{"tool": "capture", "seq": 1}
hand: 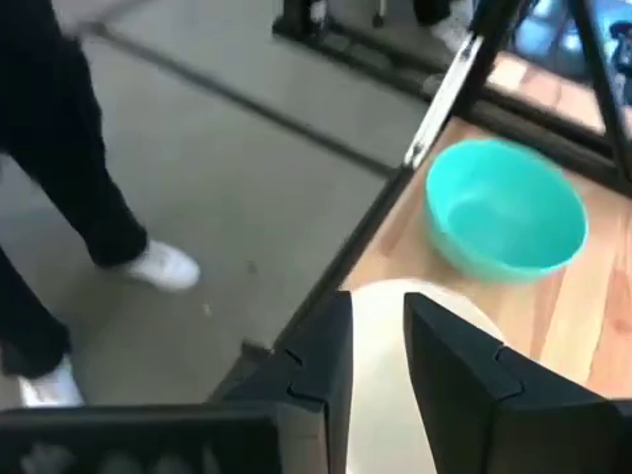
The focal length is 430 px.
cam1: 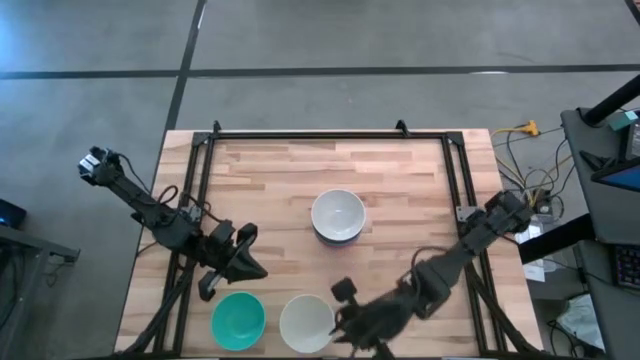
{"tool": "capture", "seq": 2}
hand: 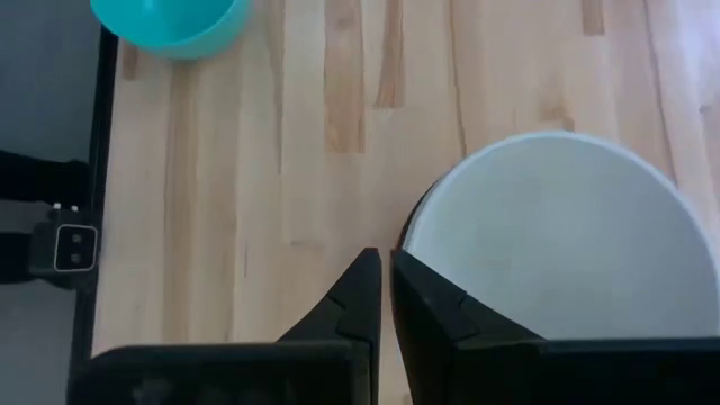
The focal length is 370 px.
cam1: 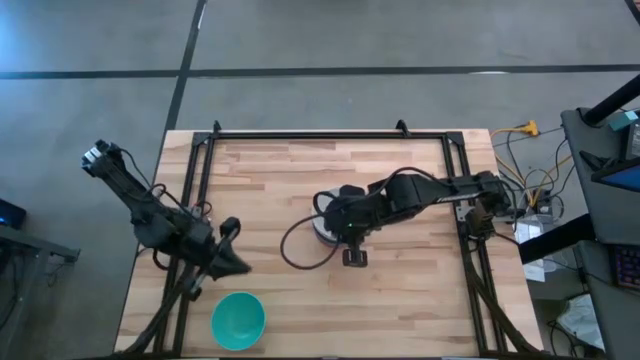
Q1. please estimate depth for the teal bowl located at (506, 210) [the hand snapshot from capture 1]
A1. Approximately 16.7 inches.

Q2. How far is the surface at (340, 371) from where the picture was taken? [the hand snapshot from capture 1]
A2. Approximately 2.7 inches.

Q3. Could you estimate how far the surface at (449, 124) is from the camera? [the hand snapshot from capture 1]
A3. Approximately 21.3 inches.

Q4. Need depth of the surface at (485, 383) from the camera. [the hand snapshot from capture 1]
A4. Approximately 2.5 inches.

